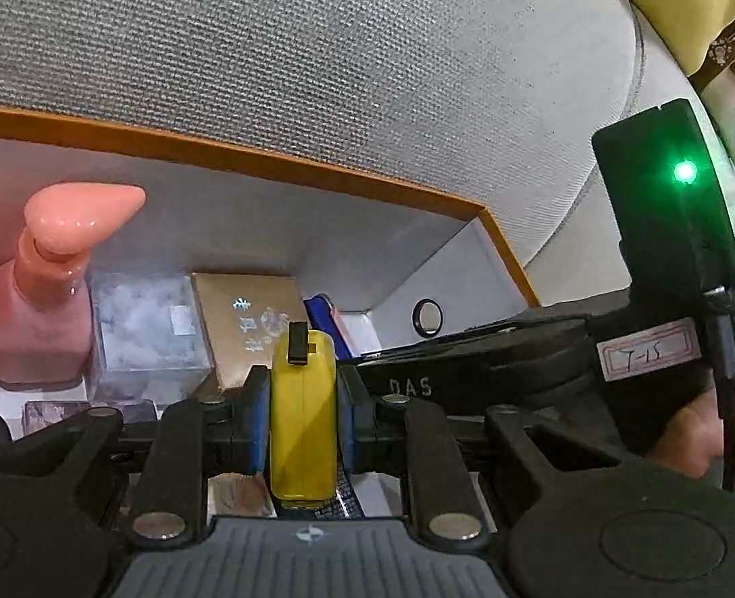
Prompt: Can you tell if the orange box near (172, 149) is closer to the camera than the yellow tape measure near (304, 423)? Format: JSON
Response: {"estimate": false}

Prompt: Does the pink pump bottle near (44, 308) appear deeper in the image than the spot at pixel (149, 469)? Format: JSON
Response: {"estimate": true}

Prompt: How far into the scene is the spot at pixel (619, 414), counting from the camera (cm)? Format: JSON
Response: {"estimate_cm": 15.6}

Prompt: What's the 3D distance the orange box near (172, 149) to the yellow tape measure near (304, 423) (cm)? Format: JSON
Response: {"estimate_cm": 9.4}

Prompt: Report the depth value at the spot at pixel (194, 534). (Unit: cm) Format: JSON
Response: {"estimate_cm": 6.0}

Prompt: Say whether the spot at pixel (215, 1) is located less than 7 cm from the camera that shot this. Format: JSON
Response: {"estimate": false}

